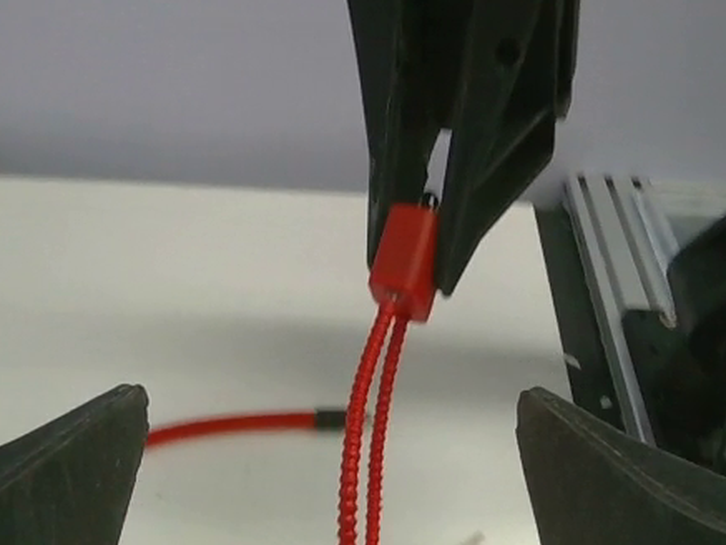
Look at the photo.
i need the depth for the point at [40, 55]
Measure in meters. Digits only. 0.67
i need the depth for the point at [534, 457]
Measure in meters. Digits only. 0.14
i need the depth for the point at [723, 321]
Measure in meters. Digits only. 0.39
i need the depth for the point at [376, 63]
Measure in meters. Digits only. 0.22
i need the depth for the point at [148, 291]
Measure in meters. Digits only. 0.57
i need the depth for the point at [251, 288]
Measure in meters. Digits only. 0.58
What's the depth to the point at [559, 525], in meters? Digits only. 0.12
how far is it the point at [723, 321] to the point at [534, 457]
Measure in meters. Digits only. 0.31
